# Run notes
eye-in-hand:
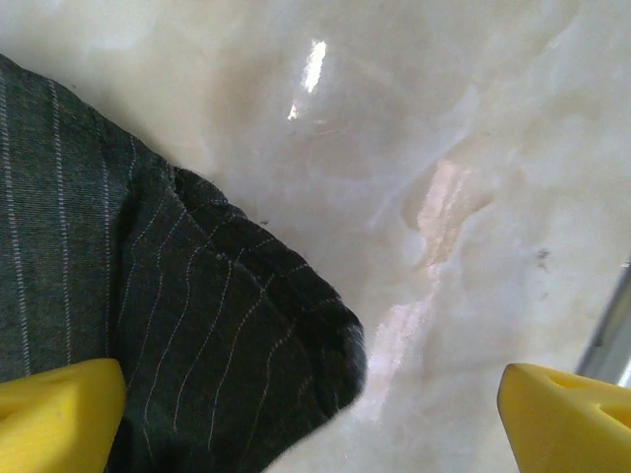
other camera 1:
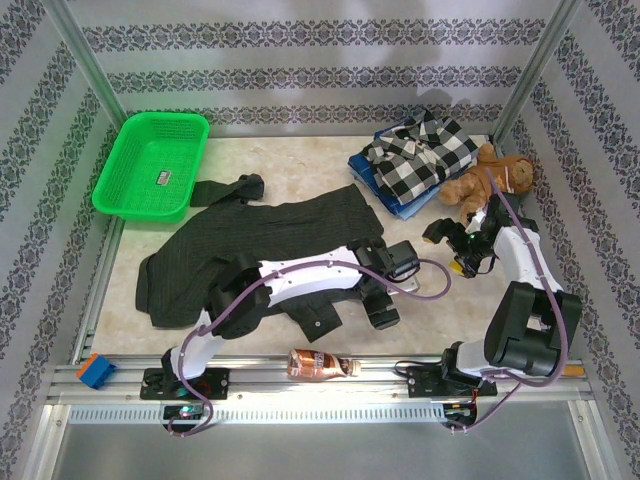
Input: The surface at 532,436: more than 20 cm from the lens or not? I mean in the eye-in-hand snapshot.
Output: No
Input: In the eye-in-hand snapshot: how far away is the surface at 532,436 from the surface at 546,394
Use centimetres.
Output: 1.1
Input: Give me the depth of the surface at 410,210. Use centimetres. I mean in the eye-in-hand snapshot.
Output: 13.6
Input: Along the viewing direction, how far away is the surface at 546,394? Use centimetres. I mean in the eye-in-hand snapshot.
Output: 7.7
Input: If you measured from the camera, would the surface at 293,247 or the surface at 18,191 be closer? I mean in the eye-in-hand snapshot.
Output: surface at 18,191
